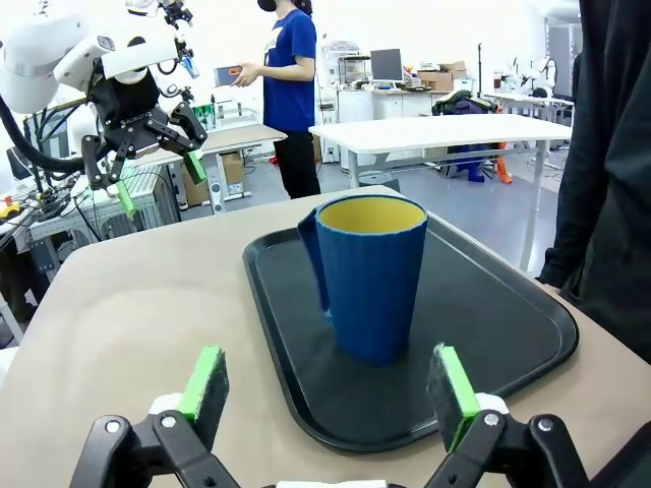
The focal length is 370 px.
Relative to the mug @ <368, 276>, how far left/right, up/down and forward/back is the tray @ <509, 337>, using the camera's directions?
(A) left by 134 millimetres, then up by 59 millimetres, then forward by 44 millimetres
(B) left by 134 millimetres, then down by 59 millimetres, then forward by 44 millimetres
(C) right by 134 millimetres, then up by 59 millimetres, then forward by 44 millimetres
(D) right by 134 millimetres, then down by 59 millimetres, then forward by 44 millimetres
D
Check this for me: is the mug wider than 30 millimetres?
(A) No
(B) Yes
B
